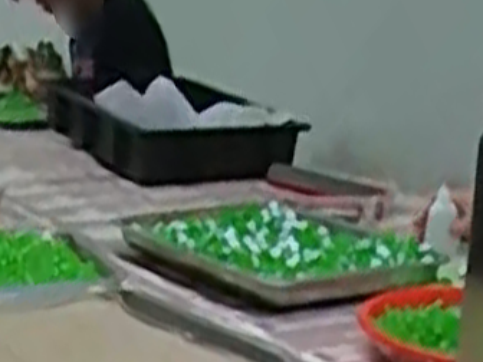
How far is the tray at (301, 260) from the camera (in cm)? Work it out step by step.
Endpoints: (120, 222), (442, 260)
Real size ≈ 41.1 cm
Size in the image = √((442 − 120)² + (260 − 222)²) = 324 px
Focal length ≈ 1150 px
Depth = focal length × real size / size in the image = 1150 × 41.1 / 324 = 145.9 cm
